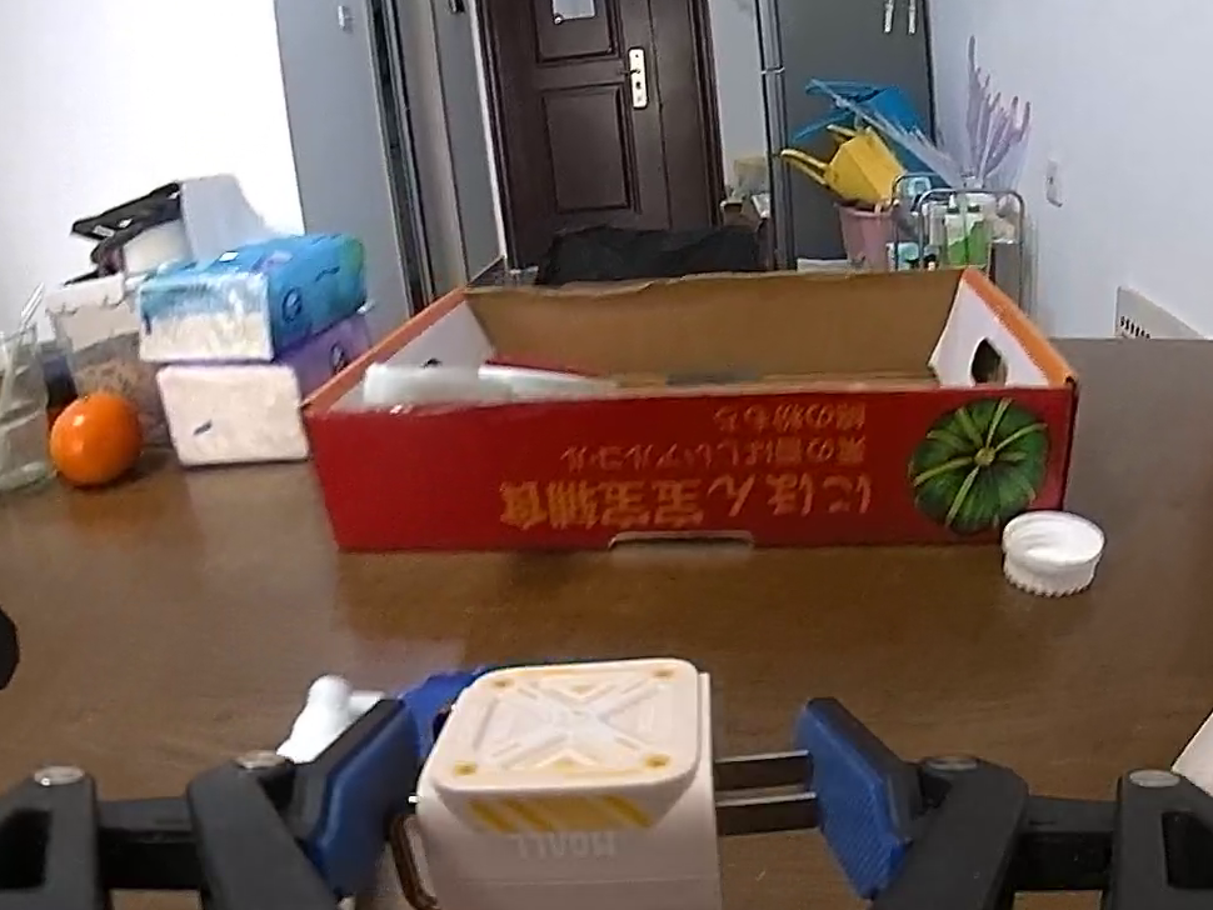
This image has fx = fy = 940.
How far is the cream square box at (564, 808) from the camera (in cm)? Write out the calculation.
Physical size: about 3.8 cm
Endpoints: (414, 817), (714, 801)
Apparent size = sqrt((714 - 414)^2 + (817 - 801)^2) = 300 px
Distance = focal length * physical size / apparent size = 940 * 3.8 / 300 = 11.9 cm
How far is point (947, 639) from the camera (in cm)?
31.5
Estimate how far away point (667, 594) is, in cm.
36.6
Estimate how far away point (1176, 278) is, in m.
1.187
